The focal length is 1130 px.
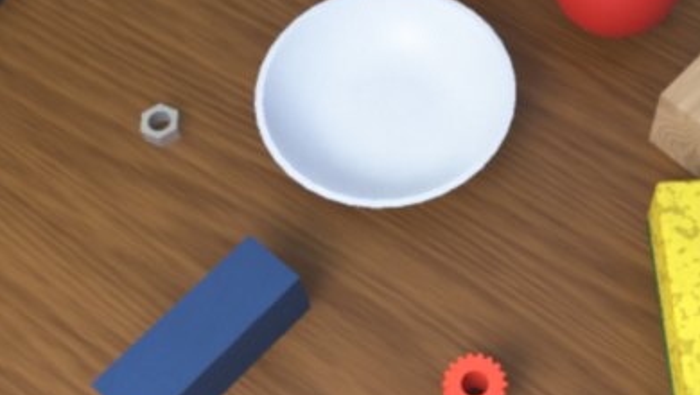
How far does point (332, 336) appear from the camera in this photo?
0.476 metres

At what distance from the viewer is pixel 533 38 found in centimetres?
53.2

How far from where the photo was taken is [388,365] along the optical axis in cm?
46.8

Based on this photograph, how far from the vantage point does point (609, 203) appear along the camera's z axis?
0.489 metres

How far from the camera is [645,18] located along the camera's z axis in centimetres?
49.4

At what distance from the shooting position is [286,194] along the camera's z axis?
50.9cm

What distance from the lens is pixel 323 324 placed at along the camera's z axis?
479 mm

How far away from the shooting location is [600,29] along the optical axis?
0.503 m
